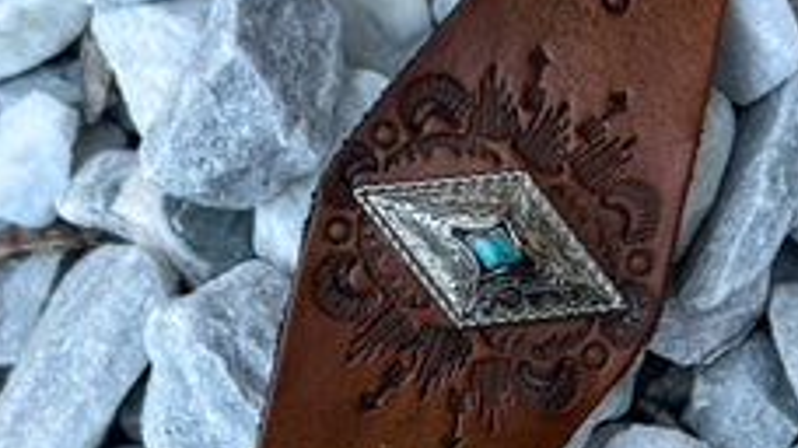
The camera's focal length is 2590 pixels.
The estimated length of the diamond-shaped concho at column 491, row 250 is 3.8 centimeters.
The estimated depth of the gray stone at column 50, row 411 from the camera is 36.1 centimeters.
The camera's distance to the diamond-shaped concho at column 491, row 250 comes out to 33.9 centimeters.
